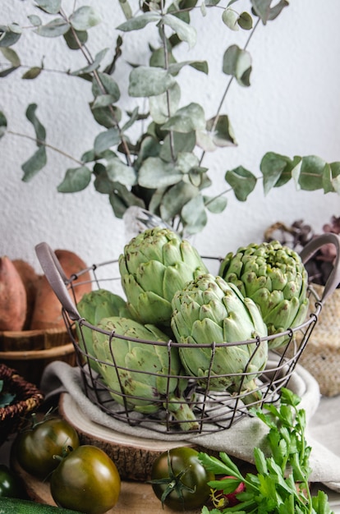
* **the sweet potato at pixel [49, 298] distance to camera (inches):** 42.6
* **the green tomato at pixel [181, 479] est. width (inches):** 2.5
* **the basket wire mesh at pixel [196, 387] width (inches):** 9.2
* **required jaw opening for the dark green tomato at pixel [86, 481] (inches):** 2.7
* **length (the artichoke at pixel [218, 326]) (inches):** 5.1
* **greater camera distance (the dark green tomato at pixel [86, 481], the basket wire mesh at pixel [196, 387]):** basket wire mesh
